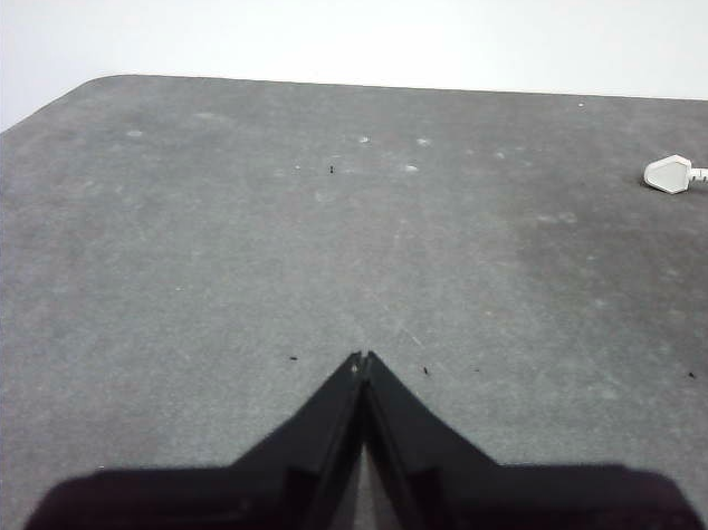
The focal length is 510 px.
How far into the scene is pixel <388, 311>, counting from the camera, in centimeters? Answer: Approximately 31.2 cm.
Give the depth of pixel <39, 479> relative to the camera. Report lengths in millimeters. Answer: Approximately 217 mm.
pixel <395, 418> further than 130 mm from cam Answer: No.
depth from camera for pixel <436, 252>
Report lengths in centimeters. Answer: Approximately 36.8 cm.
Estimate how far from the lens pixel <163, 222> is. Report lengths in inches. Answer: Approximately 15.4 in.
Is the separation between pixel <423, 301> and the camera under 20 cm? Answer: No.
